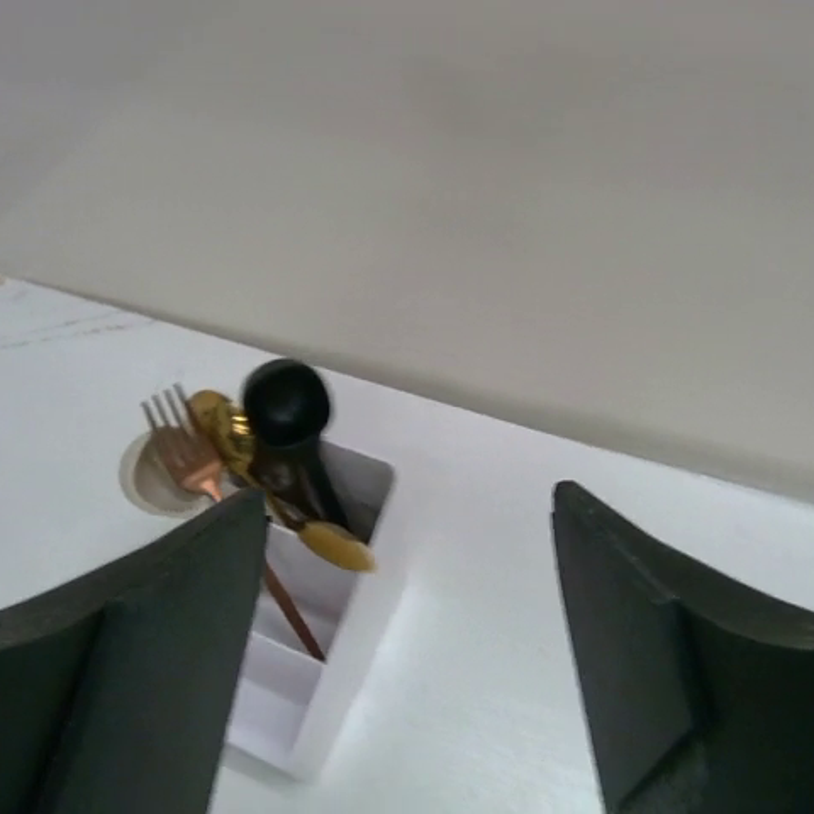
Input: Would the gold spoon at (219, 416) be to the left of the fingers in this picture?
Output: yes
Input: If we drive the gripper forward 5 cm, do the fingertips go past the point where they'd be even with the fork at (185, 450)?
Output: no
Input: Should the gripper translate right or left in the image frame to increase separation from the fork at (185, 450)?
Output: right
